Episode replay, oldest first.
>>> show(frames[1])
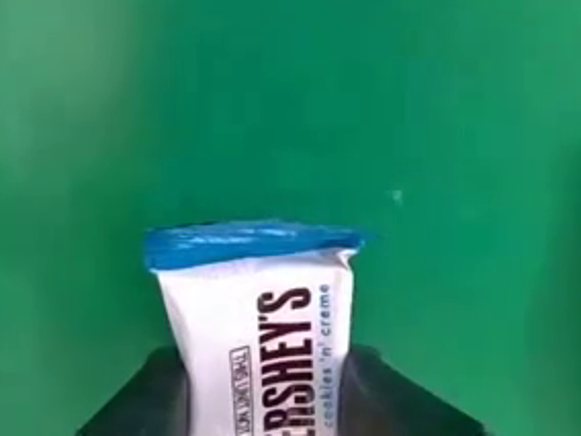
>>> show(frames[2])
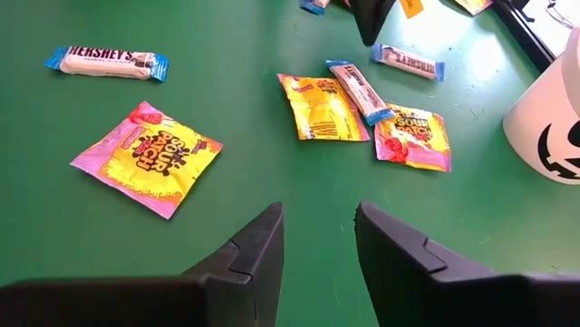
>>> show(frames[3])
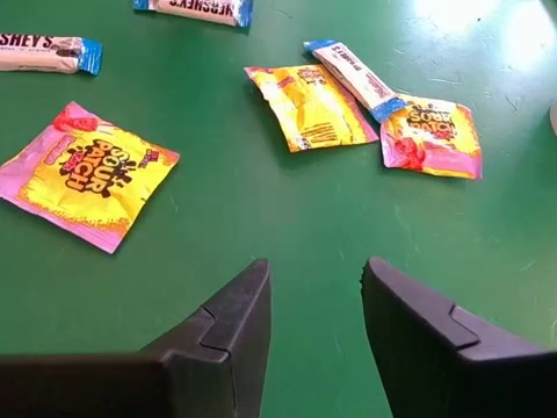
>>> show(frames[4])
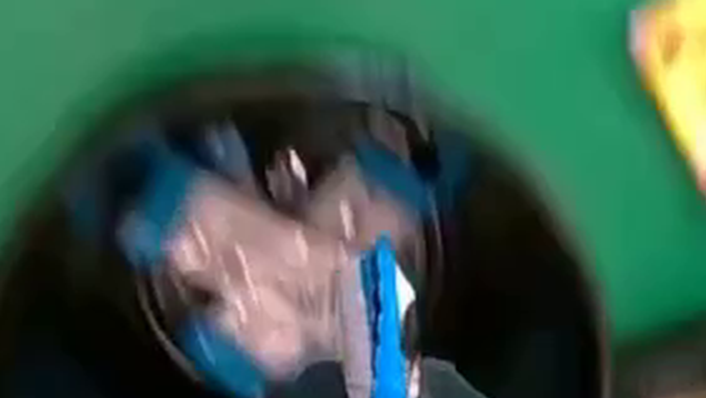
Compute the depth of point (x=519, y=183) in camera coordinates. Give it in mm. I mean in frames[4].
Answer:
Roughly 171 millimeters
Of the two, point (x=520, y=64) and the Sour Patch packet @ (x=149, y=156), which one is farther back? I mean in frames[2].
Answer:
Point (x=520, y=64)
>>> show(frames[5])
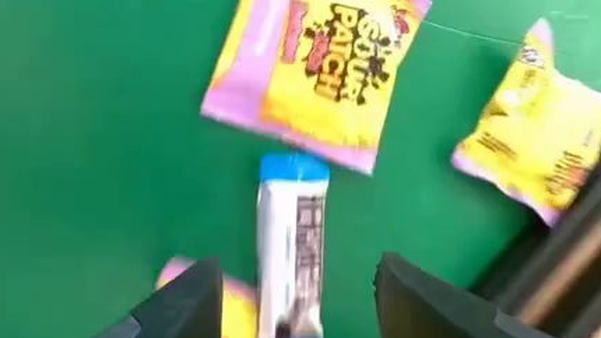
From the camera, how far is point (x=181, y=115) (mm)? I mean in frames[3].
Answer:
Roughly 263 millimeters
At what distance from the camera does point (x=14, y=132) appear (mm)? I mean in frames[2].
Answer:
Roughly 221 millimeters
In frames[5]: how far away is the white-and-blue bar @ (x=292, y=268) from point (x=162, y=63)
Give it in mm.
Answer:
Roughly 103 millimeters
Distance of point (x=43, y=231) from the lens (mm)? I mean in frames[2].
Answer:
Roughly 191 millimeters
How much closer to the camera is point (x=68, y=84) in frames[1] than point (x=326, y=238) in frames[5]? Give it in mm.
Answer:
116 millimeters
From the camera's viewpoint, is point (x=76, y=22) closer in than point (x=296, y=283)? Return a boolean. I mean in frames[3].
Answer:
False
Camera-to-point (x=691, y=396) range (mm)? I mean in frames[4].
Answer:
Roughly 304 millimeters
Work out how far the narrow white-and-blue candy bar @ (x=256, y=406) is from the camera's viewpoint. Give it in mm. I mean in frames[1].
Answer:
Roughly 96 millimeters
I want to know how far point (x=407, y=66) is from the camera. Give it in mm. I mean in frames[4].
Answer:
Roughly 281 millimeters
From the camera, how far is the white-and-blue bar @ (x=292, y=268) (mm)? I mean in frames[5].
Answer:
Roughly 200 millimeters
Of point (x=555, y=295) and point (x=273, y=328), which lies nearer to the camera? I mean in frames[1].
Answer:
Point (x=273, y=328)
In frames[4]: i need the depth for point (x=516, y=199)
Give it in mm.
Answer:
Roughly 181 millimeters
